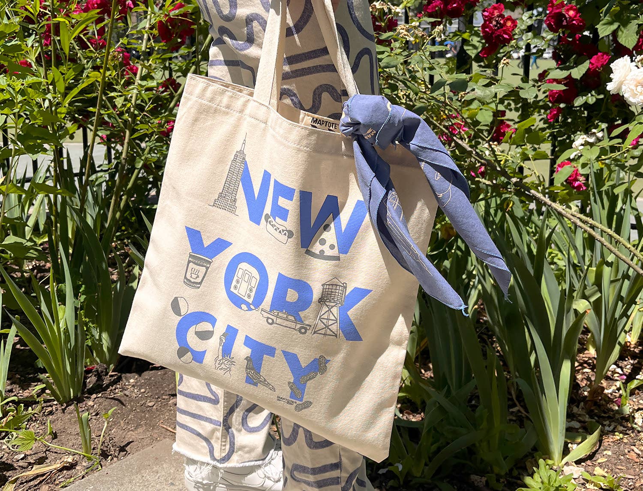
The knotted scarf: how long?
The span of the knotted scarf along its longest direction is 0.33 m.
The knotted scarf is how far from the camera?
The depth at the knotted scarf is 1.22 m.
